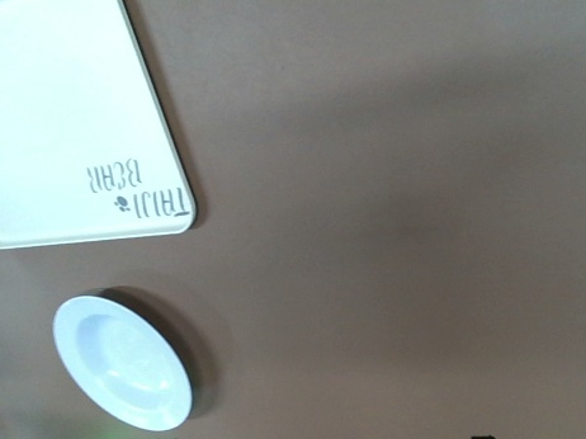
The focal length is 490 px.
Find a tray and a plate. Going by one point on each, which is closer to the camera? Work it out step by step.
Tray: pixel (65, 156), depth ≈ 55.7 cm
Plate: pixel (116, 355), depth ≈ 68.8 cm
Comparison: 55.7 < 68.8
Closer to the camera: tray
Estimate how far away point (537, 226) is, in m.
0.409
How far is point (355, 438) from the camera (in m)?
0.606
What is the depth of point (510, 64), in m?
0.361
